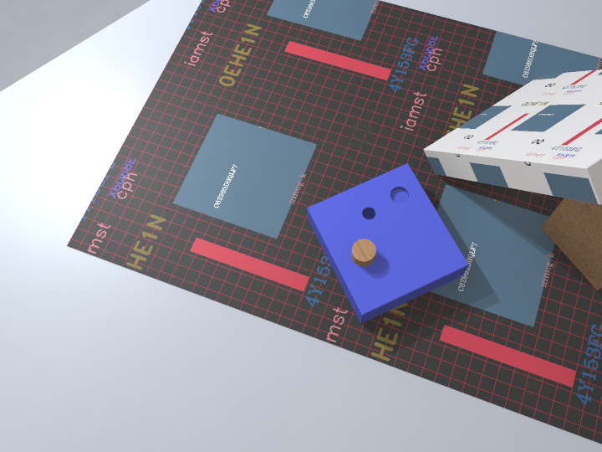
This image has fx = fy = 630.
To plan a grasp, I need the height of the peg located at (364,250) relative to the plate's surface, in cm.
approximately 1 centimeter
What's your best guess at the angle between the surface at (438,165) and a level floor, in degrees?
approximately 90°
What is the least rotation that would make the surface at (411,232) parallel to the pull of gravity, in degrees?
approximately 90°
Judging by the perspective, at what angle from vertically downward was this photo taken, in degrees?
approximately 23°
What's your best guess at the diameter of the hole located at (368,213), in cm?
approximately 1 centimeter
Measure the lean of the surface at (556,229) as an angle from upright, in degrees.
approximately 0°
